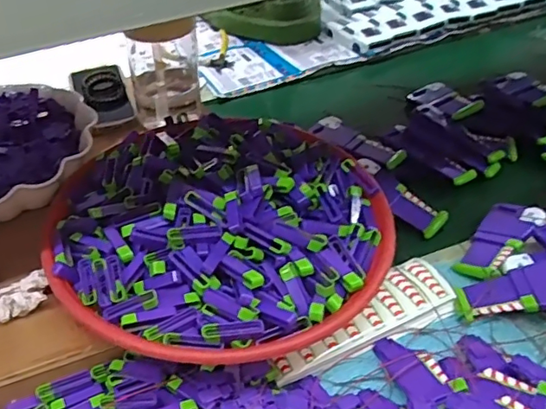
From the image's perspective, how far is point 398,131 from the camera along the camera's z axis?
734mm

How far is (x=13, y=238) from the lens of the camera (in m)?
0.519

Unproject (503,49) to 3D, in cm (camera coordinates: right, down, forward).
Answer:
(39.4, -26.8, 102.9)

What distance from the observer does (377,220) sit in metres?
0.510

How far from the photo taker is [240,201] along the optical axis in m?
0.491

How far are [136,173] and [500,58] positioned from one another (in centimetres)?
76.4

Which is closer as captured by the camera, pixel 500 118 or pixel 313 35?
pixel 500 118

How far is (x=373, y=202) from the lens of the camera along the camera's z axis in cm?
52.9

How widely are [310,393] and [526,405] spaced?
0.158m

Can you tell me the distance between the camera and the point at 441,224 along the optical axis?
2.090ft

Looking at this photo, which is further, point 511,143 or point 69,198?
point 511,143

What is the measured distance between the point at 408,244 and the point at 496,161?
179mm

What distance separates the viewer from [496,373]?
46.4 centimetres

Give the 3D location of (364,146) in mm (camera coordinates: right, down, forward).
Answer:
(110, -71, 699)

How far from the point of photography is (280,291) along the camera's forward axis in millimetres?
444

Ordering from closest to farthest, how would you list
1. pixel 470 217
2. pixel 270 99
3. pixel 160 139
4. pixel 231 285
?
pixel 231 285 → pixel 160 139 → pixel 470 217 → pixel 270 99

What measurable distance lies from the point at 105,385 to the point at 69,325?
59mm

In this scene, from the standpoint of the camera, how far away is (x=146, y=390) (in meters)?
0.433

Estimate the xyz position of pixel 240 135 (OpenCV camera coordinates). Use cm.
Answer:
(-3.4, -7.0, 55.8)

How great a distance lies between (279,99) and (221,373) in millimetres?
798

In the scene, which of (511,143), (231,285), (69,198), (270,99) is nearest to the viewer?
(231,285)

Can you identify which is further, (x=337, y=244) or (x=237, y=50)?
(x=237, y=50)

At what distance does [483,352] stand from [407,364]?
69 millimetres
